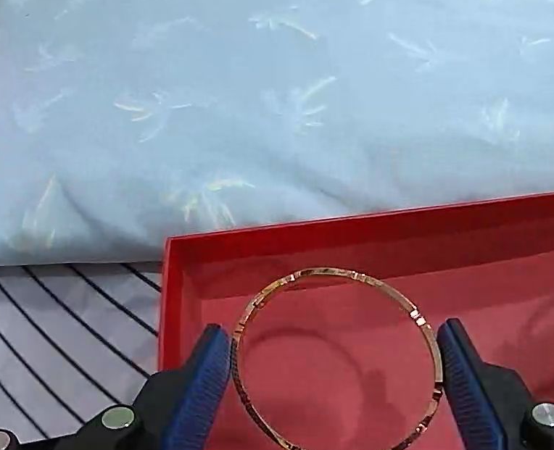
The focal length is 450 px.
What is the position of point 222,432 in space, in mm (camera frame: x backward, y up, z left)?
(-166, -84, 24)

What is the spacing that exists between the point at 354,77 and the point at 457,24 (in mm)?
104

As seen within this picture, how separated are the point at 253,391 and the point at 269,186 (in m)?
0.09

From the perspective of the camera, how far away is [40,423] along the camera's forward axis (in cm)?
17.2

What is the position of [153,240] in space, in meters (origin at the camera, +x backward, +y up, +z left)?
(-0.190, -0.007, 0.054)

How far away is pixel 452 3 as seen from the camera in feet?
0.94

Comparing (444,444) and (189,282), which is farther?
(189,282)

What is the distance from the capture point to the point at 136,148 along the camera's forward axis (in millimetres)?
211

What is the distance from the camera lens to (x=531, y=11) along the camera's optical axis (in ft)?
0.93

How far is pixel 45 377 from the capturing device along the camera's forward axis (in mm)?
186

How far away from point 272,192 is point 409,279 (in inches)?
2.91

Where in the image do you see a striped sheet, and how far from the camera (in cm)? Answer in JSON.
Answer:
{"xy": [55, 344], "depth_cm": 19.6}

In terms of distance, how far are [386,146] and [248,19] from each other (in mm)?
148

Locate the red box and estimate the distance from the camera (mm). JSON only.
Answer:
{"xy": [402, 234], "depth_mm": 175}

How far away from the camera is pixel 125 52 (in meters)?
0.27

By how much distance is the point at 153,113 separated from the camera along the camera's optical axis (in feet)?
0.75

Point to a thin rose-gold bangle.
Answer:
(334, 366)

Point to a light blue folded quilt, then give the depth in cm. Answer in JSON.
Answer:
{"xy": [366, 46], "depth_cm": 25.5}

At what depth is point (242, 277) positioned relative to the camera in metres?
0.19

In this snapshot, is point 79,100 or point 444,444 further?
point 79,100

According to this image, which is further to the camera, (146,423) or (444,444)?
(444,444)
